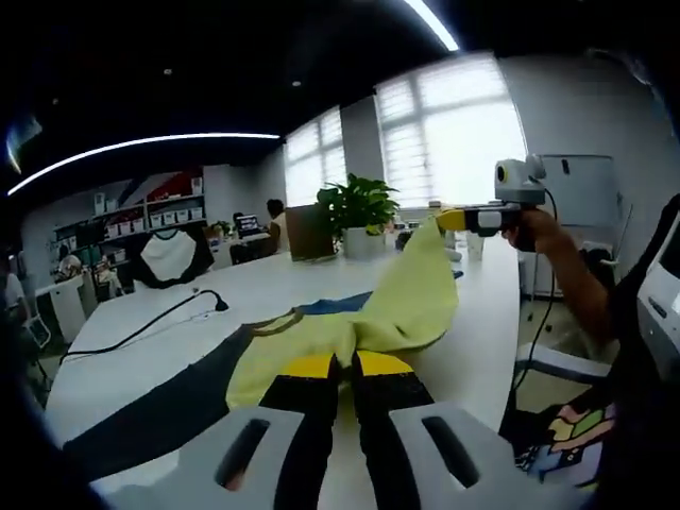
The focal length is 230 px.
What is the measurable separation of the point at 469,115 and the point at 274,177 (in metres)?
4.000

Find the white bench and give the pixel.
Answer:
(149, 308)

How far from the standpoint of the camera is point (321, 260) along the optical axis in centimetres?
99.3

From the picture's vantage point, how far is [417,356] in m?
0.277

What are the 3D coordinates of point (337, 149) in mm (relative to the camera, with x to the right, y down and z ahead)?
(-164, -1587, 3188)

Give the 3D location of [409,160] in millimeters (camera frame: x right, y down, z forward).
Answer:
(730, -1083, 2428)

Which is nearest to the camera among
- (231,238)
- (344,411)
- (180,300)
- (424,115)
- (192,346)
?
(344,411)

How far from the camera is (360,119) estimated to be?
269.6 cm

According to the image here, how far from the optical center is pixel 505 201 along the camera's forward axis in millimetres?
264

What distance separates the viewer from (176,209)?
144.90 inches

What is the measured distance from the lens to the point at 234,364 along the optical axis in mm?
275

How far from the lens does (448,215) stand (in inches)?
10.69

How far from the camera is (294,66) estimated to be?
193.6 cm

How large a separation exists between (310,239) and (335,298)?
0.555 meters

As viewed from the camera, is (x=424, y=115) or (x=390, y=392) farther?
(x=424, y=115)

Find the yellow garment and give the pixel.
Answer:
[408,303]

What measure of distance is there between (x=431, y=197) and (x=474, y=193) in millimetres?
505

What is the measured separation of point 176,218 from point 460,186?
506.5cm

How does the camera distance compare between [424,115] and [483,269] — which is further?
[424,115]
